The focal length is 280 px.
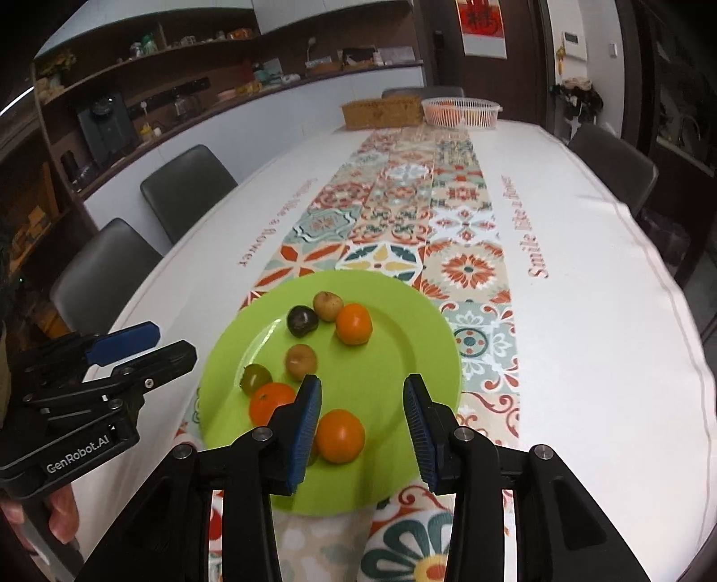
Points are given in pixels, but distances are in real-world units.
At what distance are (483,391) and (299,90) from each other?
6.739 ft

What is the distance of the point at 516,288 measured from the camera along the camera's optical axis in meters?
0.25

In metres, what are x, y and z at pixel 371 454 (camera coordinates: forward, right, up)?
(0.163, 0.006, -0.096)

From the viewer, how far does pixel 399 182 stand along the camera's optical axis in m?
0.44

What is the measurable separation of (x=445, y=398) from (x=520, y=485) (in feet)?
0.37

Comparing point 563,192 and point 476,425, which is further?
point 563,192

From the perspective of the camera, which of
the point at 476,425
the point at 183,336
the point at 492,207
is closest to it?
the point at 476,425

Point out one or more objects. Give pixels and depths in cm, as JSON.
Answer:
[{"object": "woven box", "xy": [381, 112], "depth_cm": 72.4}, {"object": "green plate", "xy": [403, 323], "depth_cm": 22.7}, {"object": "dark plum", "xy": [303, 320], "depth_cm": 23.7}, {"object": "white slatted basket", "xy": [462, 110], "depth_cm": 62.7}]

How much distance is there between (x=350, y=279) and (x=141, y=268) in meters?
0.77

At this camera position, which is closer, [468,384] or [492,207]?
[468,384]

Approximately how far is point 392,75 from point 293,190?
1480mm

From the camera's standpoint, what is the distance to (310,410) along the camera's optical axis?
9.9 centimetres

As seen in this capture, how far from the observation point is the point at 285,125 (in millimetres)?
1431

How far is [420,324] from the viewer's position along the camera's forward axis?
220 mm

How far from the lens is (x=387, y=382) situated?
0.673 feet

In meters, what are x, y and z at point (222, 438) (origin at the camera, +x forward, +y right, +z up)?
(0.179, -0.111, -0.103)

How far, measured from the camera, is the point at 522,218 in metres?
0.32

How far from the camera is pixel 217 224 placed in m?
0.48
